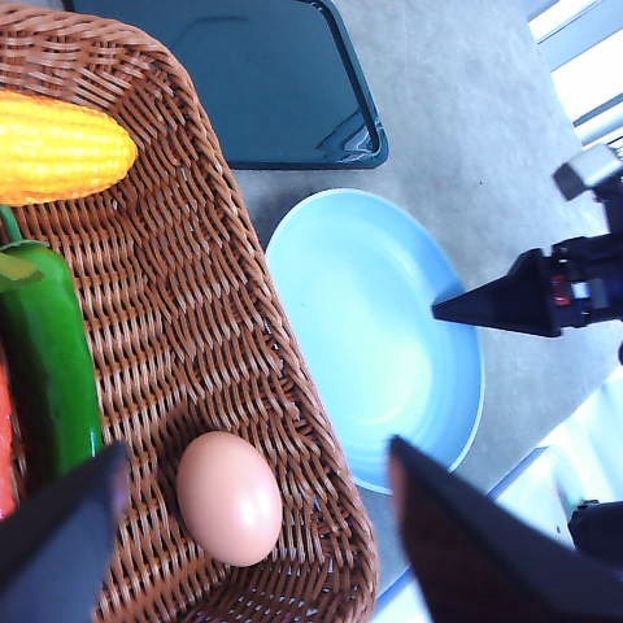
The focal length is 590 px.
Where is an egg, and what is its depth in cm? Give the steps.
Pixel: (227, 487)
Opposite edges: (207, 434), (251, 563)
Span in the image = sqrt((251 - 207)^2 + (563 - 434)^2) = 136 px
Physical span ≈ 5.8 cm
Depth = focal length * physical span / span in the image = 590 * 5.8 / 136 = 25.2 cm
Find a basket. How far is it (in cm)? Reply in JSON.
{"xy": [195, 349], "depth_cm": 29.7}
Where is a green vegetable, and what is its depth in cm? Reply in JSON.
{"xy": [39, 317], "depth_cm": 22.9}
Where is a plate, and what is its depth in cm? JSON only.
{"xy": [360, 273], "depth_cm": 44.2}
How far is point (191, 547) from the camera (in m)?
0.274
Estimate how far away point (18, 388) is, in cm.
23.4
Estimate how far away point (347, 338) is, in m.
0.407
